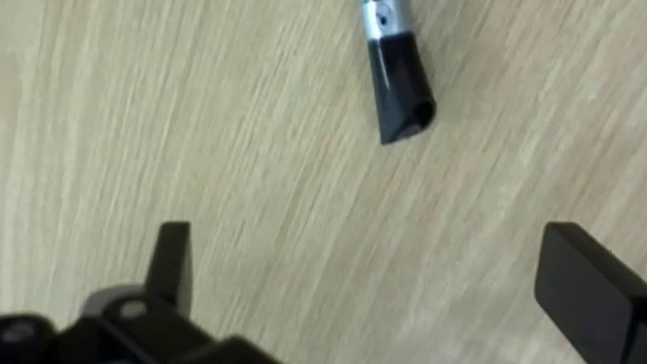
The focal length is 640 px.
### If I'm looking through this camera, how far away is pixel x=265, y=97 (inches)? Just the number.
9.5

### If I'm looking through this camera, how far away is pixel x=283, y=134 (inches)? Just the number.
9.6

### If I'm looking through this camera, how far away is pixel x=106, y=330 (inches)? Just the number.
4.2

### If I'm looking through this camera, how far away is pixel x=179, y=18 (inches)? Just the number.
9.3

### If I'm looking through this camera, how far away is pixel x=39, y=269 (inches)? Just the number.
10.9

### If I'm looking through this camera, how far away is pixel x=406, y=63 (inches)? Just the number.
8.8

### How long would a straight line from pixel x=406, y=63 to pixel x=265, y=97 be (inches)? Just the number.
2.1

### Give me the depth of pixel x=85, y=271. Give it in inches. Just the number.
10.8

